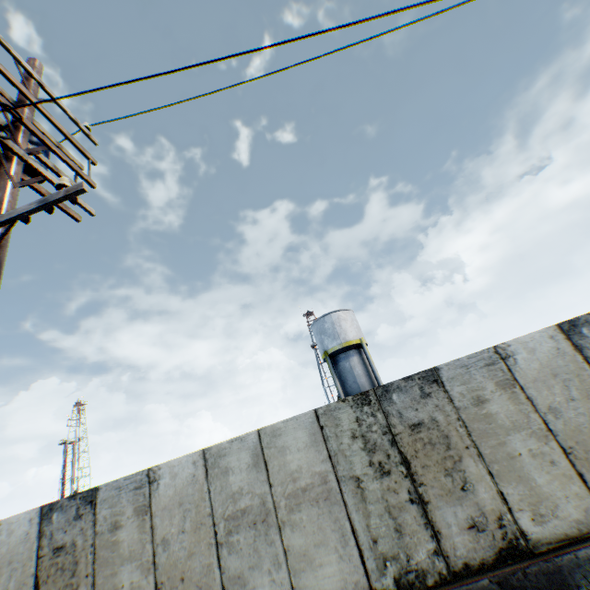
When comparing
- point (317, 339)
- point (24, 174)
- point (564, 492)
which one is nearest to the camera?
point (24, 174)

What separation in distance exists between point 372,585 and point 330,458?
1831mm

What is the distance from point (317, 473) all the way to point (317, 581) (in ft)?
4.94

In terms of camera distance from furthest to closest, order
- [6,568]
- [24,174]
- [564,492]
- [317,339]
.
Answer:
[317,339]
[6,568]
[564,492]
[24,174]

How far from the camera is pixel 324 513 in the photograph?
514 cm

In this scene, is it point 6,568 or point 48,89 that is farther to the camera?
point 6,568

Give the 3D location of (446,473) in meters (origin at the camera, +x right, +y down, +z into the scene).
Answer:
(2.58, 3.04, 5.02)

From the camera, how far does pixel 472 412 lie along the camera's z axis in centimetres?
531

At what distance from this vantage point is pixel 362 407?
5.71m

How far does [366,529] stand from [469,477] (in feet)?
6.33

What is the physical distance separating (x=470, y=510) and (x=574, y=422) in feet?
7.53

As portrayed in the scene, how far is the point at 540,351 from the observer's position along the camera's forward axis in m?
5.49

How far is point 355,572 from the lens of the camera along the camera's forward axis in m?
4.73

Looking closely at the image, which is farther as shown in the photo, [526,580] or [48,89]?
[48,89]

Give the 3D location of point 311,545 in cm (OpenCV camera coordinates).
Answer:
(27, 424, 499)

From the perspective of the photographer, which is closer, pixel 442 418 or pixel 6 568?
pixel 442 418

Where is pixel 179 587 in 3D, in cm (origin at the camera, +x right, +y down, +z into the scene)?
(-201, 508, 512)

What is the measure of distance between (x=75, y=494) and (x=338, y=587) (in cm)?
551

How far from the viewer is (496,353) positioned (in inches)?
222

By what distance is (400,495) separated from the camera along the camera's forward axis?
16.5 ft

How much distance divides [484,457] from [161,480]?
6037 millimetres

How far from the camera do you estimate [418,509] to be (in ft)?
16.1

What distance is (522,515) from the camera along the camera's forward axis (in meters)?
4.60
